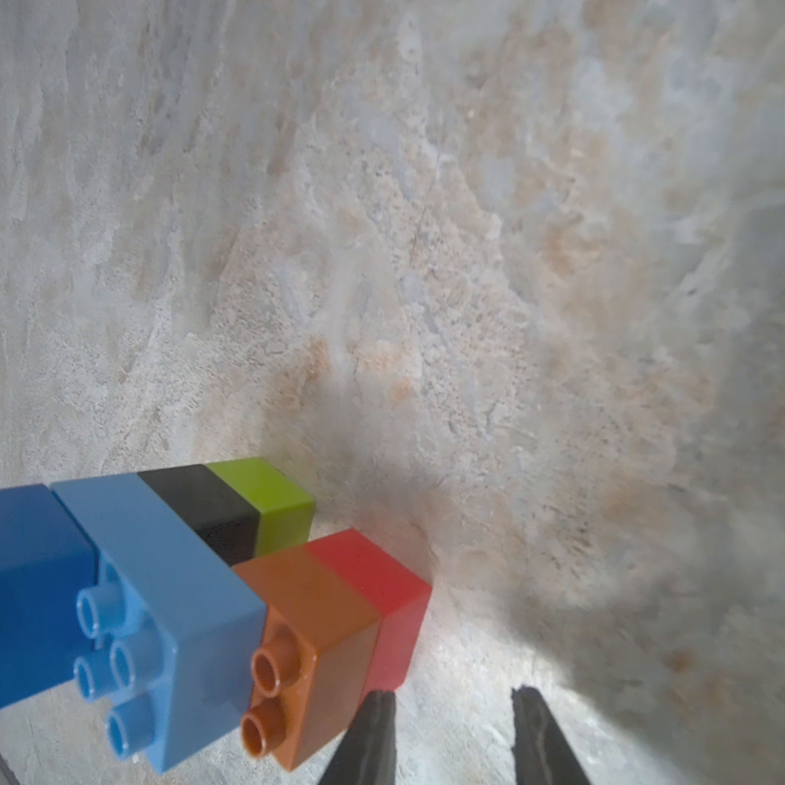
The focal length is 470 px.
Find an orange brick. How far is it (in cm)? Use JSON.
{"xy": [319, 635], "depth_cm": 9.7}
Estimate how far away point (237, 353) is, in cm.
16.8
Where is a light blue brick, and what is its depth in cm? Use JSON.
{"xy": [171, 615], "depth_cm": 9.1}
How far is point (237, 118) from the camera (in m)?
0.158
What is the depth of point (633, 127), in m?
0.089
